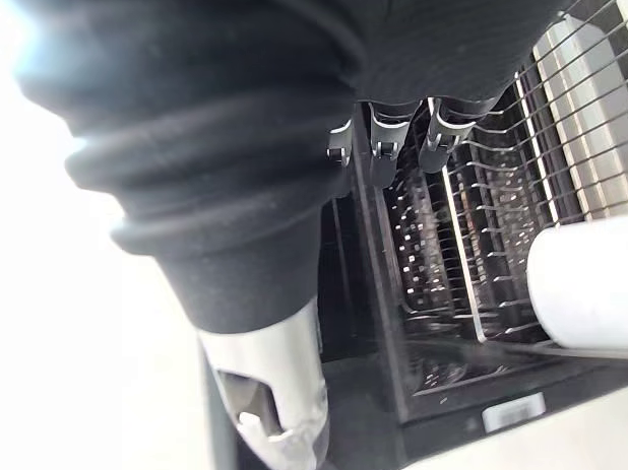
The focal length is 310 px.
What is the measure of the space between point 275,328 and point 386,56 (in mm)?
64

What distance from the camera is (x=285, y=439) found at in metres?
0.080

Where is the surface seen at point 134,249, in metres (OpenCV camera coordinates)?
(-0.038, 0.003, 0.065)

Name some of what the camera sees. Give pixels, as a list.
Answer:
- cup (590,284)

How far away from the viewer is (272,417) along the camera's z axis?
0.254 feet

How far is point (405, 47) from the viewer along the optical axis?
0.216 ft

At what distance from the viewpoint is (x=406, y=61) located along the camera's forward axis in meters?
0.071

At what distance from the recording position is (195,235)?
57mm

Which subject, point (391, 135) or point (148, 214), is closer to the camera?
point (148, 214)

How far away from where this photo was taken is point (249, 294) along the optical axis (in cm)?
6.4

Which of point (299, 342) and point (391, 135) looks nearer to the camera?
point (299, 342)

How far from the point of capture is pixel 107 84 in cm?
4.7

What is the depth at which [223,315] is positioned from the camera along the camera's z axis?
0.220 feet

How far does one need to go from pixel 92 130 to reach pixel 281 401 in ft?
0.233

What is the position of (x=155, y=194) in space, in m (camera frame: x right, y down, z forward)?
(-0.029, -0.007, 0.056)

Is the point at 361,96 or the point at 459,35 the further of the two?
the point at 361,96

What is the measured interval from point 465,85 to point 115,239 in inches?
3.73
